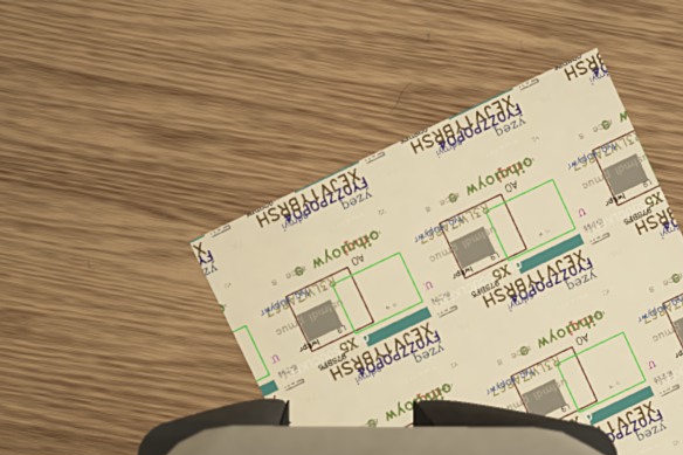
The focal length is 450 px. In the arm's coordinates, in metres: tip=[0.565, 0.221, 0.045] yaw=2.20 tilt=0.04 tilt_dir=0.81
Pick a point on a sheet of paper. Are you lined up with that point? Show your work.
Sheet of paper: at (510, 298)
Spot straight below the gripper: (344, 388)
Gap right in the image ≈ 0.078 m
Gap up in the image ≈ 0.043 m
Image right, in the arm's axes = (cos(yaw), sin(yaw)) = (cos(2.20), sin(2.20)) = (-0.589, 0.808)
Image up, in the arm's axes = (-sin(yaw), cos(yaw)) = (-0.808, -0.589)
Move = gap right · image right + gap up · image up = 0.078 · (-0.589, 0.808) + 0.043 · (-0.808, -0.589) = (-0.081, 0.038) m
New position = tip + move = (0.565, 0.221) + (-0.081, 0.038) = (0.484, 0.259) m
Distance to move = √((-0.081)² + 0.038²) = 0.089 m
Lined up (within 0.02 m)? 0.089 ≥ 0.02, so no
